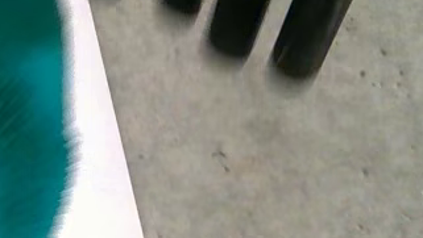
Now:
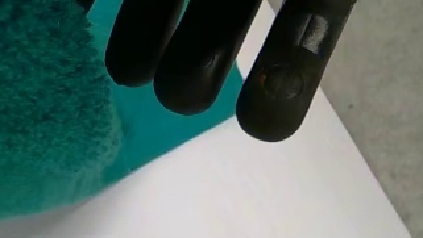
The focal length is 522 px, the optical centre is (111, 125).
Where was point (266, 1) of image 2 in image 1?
[92, 22]
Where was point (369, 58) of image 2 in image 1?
[171, 114]
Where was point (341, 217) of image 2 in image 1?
out of view
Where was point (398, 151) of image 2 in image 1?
[170, 214]
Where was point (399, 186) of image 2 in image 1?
out of view
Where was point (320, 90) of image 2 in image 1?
[117, 130]
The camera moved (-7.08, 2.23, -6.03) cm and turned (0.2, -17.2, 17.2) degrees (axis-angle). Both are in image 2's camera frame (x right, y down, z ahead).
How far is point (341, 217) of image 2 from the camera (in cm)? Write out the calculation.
Match in image 1: out of view, so can't triangulate
Depth by eye ≈ 46.8 cm
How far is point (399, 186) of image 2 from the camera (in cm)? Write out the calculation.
Match in image 1: out of view, so can't triangulate
Depth by eye ≈ 61.3 cm
